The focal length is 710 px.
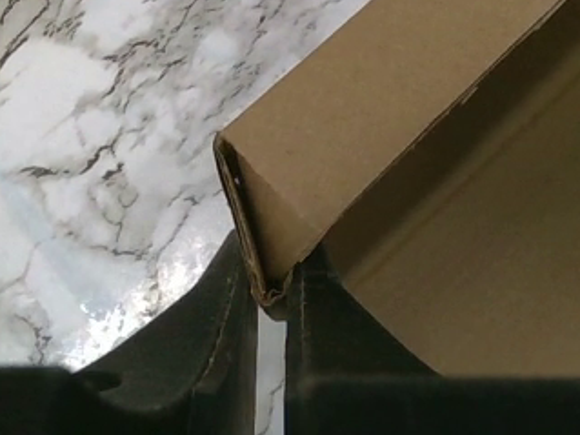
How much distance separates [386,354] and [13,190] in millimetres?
151

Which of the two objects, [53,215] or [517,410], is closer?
[517,410]

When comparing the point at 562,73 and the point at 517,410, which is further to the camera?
the point at 562,73

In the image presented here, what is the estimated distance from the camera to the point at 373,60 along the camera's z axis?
113mm

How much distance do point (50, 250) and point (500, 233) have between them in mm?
126

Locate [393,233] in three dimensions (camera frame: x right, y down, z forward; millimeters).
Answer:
(28, 4, 195)

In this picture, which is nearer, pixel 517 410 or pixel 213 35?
pixel 517 410

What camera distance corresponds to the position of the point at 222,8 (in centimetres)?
20.5

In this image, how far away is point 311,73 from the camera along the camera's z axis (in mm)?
113

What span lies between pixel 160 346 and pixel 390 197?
0.388ft

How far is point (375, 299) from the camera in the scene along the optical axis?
19.4 centimetres

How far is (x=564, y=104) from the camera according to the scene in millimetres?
197

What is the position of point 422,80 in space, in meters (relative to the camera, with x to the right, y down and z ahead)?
(0.021, -0.022, 0.111)

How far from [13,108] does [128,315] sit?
2.69 inches

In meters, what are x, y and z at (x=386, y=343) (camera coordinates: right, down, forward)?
(0.012, 0.015, 0.089)

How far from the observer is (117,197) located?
20.3 centimetres

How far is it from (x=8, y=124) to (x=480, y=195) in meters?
0.14

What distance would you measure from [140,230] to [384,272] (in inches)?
2.71

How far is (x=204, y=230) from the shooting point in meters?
0.20

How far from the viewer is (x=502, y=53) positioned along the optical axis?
11.1 cm

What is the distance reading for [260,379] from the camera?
76 millimetres
